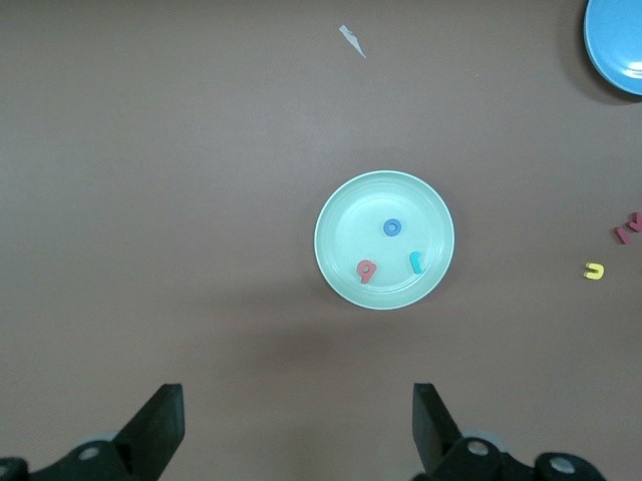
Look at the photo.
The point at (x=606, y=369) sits 598 mm from the camera.
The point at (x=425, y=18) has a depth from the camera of 534 mm.
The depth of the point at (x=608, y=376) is 599 mm.
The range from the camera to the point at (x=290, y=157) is 555 mm.
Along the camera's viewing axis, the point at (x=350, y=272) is 570 mm out.
